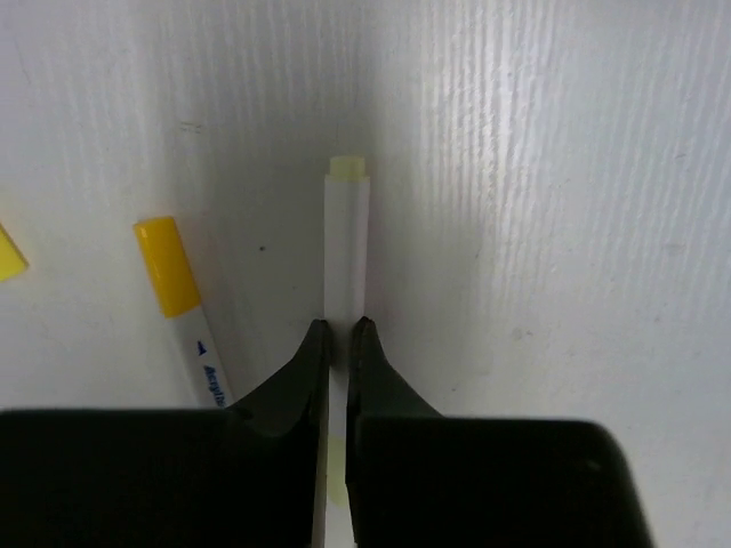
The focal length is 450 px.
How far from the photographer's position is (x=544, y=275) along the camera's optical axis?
0.465ft

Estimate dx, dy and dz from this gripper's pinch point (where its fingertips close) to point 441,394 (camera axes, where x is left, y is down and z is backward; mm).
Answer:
(-33, 23, -7)

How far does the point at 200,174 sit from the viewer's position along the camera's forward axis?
0.444 feet

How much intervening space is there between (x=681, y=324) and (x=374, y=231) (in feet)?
0.35

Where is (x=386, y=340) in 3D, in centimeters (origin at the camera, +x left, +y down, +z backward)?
(-0.7, 2.0, -15.1)

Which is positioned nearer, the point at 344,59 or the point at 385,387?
the point at 385,387

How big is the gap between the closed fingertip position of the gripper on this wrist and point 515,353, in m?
0.06

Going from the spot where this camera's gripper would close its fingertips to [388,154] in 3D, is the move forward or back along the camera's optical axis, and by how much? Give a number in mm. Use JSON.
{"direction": "back", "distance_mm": 18}

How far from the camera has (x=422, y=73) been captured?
0.408 ft

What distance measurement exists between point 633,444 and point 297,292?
5.21 inches

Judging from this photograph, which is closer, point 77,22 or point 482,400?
point 77,22

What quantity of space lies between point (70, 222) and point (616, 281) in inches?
6.90

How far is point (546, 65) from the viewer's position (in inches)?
4.82

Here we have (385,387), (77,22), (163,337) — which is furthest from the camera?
(163,337)

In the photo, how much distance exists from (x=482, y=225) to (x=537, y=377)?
58 mm

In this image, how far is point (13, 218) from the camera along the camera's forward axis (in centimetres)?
14.2

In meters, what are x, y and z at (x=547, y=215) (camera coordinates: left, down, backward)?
(-0.055, -0.020, -0.136)

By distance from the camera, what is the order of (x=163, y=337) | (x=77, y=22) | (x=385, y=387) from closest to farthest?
(x=385, y=387) < (x=77, y=22) < (x=163, y=337)

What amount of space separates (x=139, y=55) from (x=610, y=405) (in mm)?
187

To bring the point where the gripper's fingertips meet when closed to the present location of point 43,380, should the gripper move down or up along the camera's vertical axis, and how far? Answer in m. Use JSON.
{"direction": "down", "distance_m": 0.020}

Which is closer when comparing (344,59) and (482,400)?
(344,59)

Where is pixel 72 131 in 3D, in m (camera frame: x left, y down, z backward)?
(0.088, -0.045, -0.133)

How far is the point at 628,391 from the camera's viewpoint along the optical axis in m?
0.15

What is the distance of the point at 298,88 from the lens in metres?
0.13

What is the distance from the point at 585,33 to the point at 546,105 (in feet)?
0.07

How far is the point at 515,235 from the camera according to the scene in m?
0.14

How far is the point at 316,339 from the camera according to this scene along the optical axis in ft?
0.41
